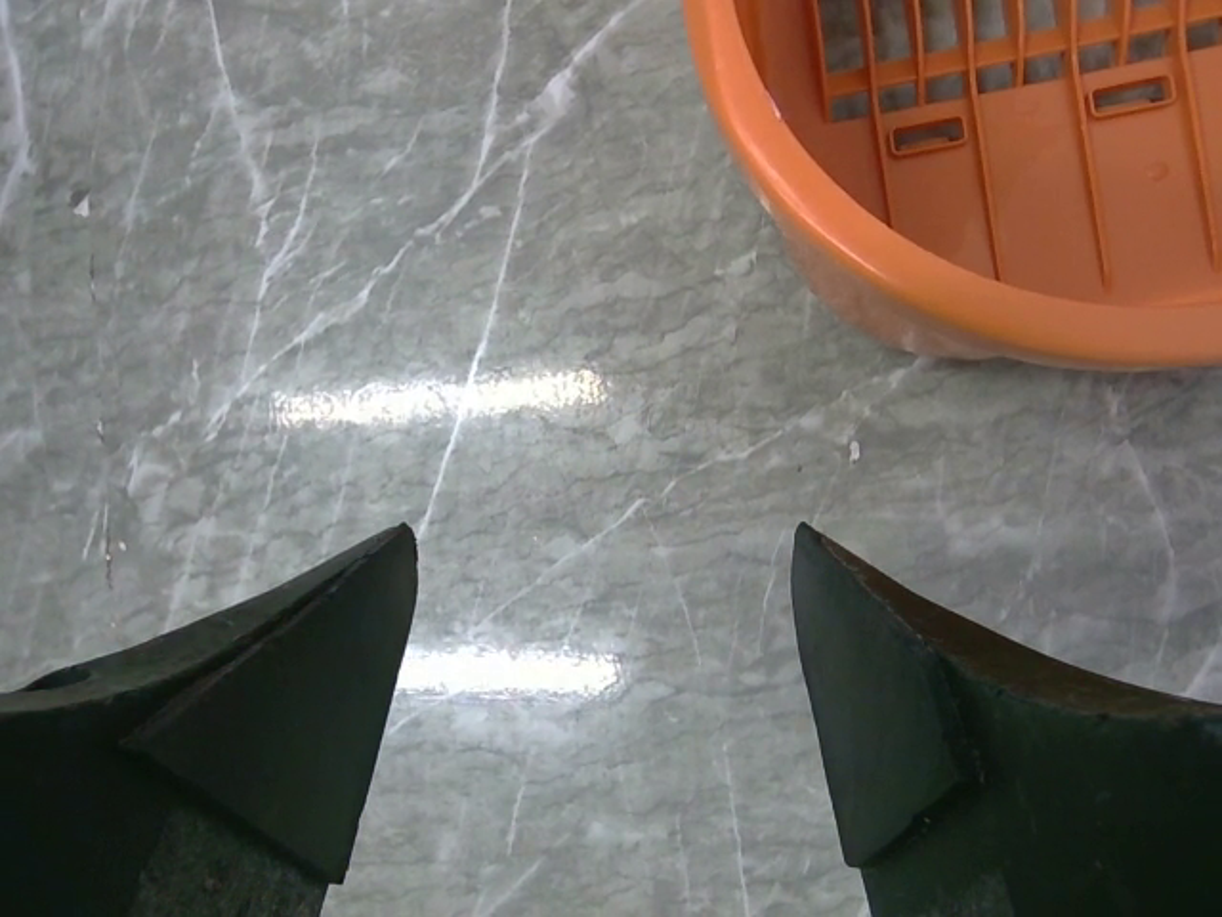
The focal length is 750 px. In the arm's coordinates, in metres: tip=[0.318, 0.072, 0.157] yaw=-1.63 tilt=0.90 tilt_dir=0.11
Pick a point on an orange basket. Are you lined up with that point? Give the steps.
Orange basket: at (1003, 191)
Spot straight below the gripper: (695, 503)
Offset right in the image: about 0.108 m
Offset up in the image: about 0.109 m
Image right, in the arm's axes = (cos(yaw), sin(yaw)) = (cos(-1.63), sin(-1.63)) = (-0.059, -0.998)
Image up, in the arm's axes = (-sin(yaw), cos(yaw)) = (0.998, -0.059)
Move = offset right * image right + offset up * image up = 0.108 * (-0.059, -0.998) + 0.109 * (0.998, -0.059) = (0.102, -0.114) m
Goal = tip + move = (0.318, 0.072) + (0.102, -0.114) = (0.420, -0.042) m
Distance to move = sqrt(0.102^2 + (-0.114)^2) = 0.153 m
Lined up (within 0.02 m)? 0.153 >= 0.02, so no
